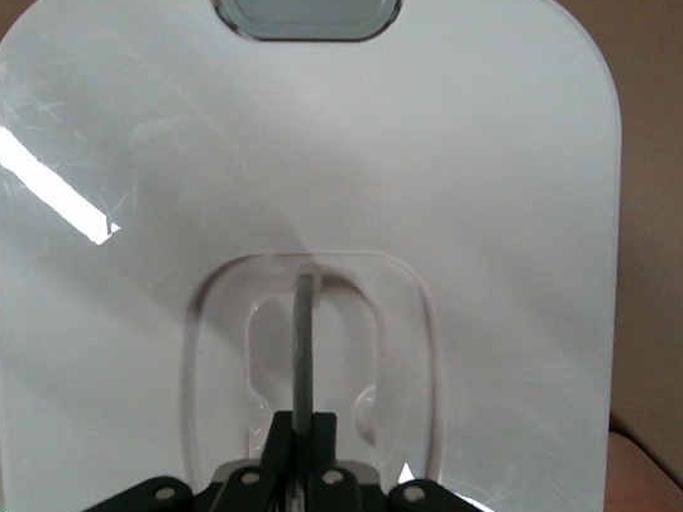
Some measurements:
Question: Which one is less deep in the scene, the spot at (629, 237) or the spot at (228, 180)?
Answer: spot at (228, 180)

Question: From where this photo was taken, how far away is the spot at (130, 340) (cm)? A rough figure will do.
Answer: 19

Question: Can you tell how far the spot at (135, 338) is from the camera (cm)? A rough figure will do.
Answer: 19

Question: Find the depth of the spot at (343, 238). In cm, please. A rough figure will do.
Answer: 19

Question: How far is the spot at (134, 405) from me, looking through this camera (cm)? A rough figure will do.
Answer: 19

